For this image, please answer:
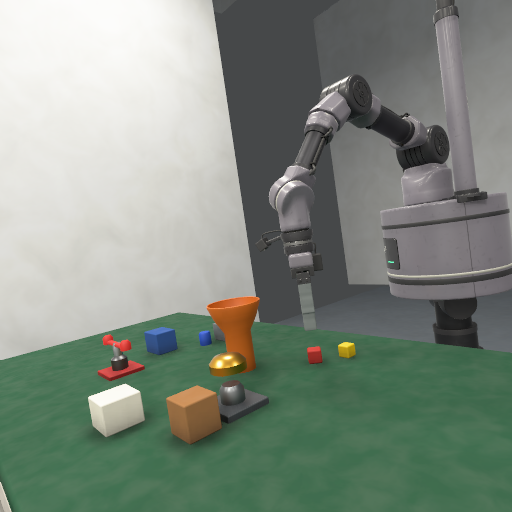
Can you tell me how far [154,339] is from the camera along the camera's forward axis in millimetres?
1124

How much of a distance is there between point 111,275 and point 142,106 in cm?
140.3

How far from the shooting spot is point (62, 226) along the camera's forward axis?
2.855 m

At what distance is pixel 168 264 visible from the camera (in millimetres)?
3365

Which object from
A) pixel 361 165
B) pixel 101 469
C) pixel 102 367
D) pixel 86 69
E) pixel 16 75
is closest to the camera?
pixel 101 469

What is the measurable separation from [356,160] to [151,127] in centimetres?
374.0

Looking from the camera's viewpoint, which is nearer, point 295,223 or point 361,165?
point 295,223

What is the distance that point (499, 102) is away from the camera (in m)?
4.597

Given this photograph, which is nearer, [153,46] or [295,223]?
[295,223]

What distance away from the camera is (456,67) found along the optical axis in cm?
100.5

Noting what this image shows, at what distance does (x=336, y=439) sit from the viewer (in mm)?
555

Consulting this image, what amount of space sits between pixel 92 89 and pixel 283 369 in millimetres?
2945

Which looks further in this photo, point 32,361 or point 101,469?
point 32,361

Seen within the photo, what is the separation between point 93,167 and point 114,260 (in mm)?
715

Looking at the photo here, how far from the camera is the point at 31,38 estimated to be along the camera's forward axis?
2.787 m

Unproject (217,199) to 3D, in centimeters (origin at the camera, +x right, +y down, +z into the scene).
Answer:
(-35.6, -52.3, 371.3)

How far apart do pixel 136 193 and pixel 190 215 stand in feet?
1.677

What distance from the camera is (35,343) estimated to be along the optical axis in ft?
8.893

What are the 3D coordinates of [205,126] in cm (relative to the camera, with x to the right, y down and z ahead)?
(-46.2, -118.4, 366.9)

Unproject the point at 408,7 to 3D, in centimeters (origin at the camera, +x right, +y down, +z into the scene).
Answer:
(198.4, -323.3, 521.9)

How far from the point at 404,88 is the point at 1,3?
4644 mm

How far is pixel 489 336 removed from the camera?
3118mm

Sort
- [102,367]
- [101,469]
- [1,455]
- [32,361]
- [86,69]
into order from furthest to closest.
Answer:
[86,69] > [32,361] > [102,367] > [1,455] > [101,469]
